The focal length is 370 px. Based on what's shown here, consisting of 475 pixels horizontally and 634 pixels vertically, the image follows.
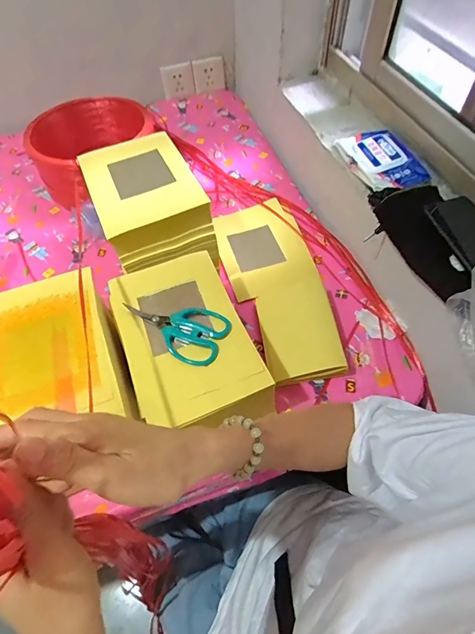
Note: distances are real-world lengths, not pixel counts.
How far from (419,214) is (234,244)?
0.353 metres

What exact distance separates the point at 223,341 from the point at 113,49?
0.884 m

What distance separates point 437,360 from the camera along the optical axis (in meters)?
0.540

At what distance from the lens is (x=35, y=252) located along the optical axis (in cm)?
74.4

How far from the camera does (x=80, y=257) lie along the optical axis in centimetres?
73.5

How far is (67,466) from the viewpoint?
21.0 cm

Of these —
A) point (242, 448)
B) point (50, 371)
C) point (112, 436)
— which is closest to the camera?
point (112, 436)

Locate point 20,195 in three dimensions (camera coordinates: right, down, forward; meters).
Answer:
(-0.490, -0.274, 0.835)

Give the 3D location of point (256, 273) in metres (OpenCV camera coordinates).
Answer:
(0.035, -0.080, 0.673)

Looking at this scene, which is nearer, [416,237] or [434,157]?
[416,237]

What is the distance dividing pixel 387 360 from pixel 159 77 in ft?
3.076

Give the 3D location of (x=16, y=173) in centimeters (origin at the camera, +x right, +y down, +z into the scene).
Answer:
(-52.8, -34.2, 88.4)

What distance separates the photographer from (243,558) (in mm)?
579

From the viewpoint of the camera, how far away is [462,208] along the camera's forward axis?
0.523 meters

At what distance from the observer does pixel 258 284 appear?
0.660 m

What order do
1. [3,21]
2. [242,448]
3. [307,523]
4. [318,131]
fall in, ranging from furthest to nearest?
1. [3,21]
2. [318,131]
3. [307,523]
4. [242,448]

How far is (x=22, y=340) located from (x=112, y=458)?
334 millimetres

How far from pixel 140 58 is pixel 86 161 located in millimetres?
522

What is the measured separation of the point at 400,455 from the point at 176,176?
49.4 cm

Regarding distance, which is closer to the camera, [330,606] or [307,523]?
[330,606]

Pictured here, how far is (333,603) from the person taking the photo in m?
0.285

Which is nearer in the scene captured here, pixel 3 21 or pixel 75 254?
pixel 75 254

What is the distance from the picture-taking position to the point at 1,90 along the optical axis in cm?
98.6
